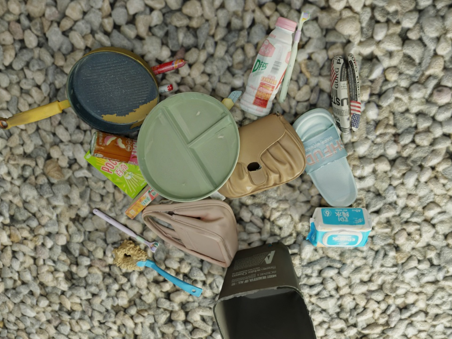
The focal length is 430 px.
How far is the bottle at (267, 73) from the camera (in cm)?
88.9
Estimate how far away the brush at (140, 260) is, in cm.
111.0
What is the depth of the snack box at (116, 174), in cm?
103.1
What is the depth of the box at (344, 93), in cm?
88.5
